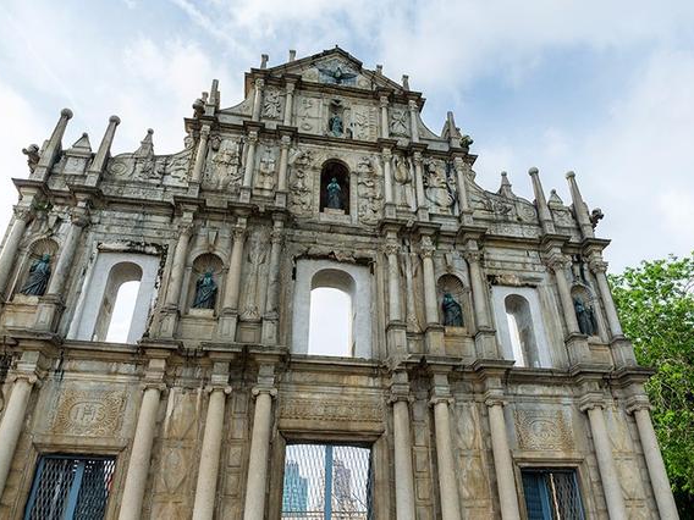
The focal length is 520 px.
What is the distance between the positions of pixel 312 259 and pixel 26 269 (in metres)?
5.90

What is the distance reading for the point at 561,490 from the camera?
10.2 m

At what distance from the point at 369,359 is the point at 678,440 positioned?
35.6 ft

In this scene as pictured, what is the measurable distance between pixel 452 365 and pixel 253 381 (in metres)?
3.90

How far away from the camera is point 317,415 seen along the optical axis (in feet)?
32.4

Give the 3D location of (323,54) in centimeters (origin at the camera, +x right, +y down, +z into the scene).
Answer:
(-73, -638, 1611)

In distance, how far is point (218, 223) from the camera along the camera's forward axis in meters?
12.0

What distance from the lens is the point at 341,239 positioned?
486 inches

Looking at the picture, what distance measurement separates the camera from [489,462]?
9.86 meters

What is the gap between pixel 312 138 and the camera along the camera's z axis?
14.0 metres

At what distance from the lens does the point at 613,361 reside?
37.6 feet

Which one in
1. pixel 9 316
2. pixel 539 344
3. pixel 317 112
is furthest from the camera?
pixel 317 112

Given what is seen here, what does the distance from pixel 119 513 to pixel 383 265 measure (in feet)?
22.9

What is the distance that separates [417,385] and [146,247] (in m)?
6.57

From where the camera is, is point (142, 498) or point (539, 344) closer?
point (142, 498)

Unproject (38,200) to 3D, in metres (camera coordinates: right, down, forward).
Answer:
(-6.71, -1.29, 11.46)

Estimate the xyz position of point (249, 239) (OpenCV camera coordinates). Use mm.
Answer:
(-2196, -457, 11815)

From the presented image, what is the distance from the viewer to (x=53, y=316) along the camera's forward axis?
997cm

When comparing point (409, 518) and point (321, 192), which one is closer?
point (409, 518)

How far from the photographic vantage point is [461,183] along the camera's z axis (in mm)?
13704

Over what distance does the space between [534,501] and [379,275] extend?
553 cm

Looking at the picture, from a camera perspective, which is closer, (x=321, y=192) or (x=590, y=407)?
(x=590, y=407)

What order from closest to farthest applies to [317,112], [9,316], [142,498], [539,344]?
1. [142,498]
2. [9,316]
3. [539,344]
4. [317,112]
